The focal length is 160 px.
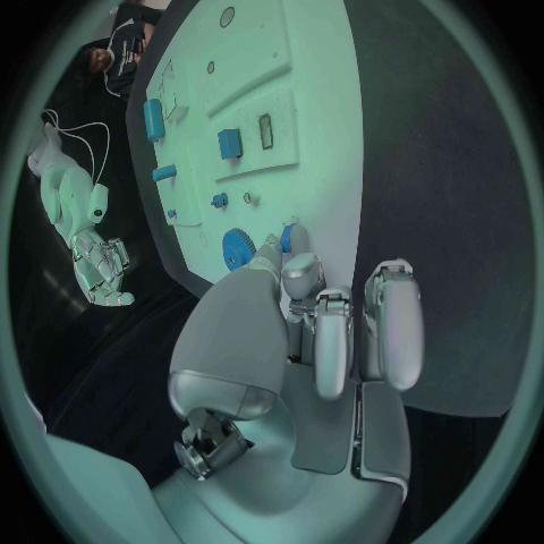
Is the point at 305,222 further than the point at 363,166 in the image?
Yes

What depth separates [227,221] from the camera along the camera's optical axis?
0.201 metres

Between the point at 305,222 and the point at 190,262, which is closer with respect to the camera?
the point at 305,222

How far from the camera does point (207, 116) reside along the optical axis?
0.457ft

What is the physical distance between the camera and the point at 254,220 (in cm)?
17.4

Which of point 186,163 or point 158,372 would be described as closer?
point 186,163

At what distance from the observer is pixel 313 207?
5.14 inches

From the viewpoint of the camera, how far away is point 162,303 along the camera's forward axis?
0.784m

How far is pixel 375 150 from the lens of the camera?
8.4 cm

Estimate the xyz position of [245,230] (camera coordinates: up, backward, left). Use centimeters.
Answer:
(4.2, -18.9, 3.8)

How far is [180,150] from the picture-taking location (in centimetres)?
17.9

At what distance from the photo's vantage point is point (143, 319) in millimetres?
657

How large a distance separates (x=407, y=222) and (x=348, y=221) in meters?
0.050

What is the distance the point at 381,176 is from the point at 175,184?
11.32 inches

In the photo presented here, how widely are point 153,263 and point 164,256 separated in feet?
2.204

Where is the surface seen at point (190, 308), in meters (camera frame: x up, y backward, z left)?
(-0.148, -0.697, 0.422)

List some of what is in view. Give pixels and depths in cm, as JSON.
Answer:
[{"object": "gear", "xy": [235, 246], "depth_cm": 18.9}]

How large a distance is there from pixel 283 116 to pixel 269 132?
0.017 m
